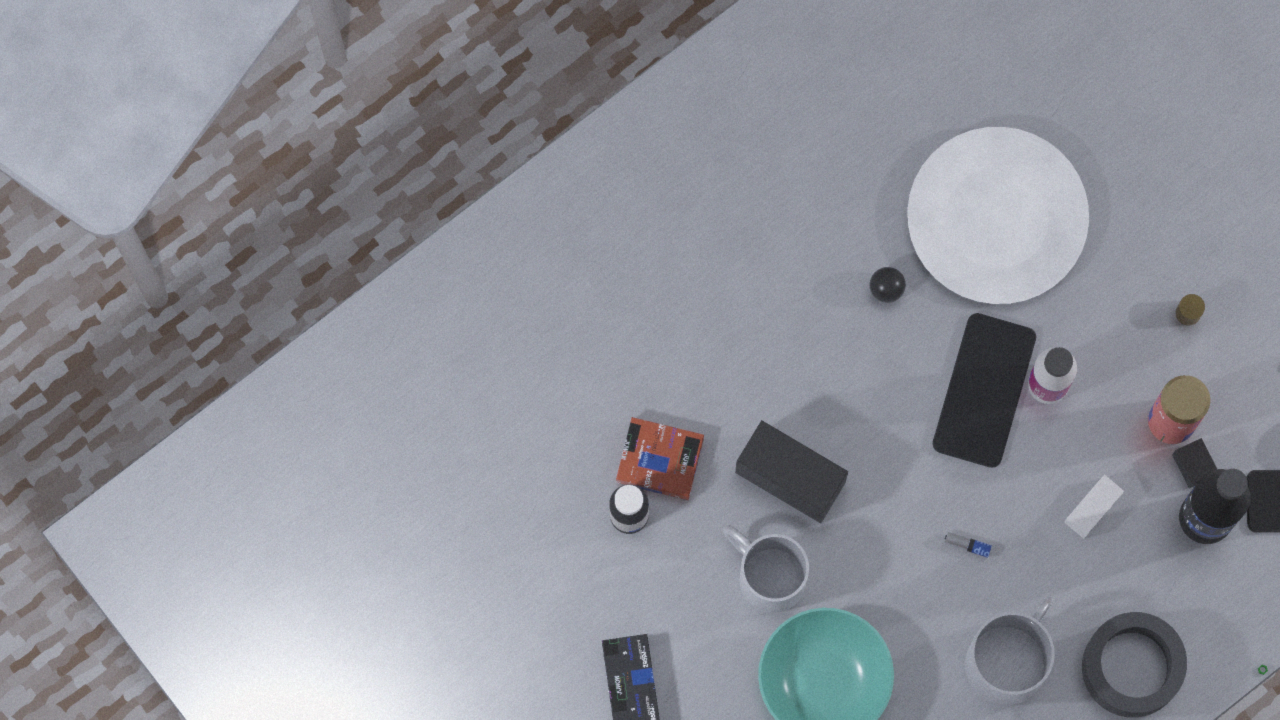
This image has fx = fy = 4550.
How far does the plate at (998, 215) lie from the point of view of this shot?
5.02 m

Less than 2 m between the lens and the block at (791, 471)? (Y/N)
N

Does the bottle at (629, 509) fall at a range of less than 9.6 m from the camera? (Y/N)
Y

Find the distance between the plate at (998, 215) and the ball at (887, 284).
0.16 m

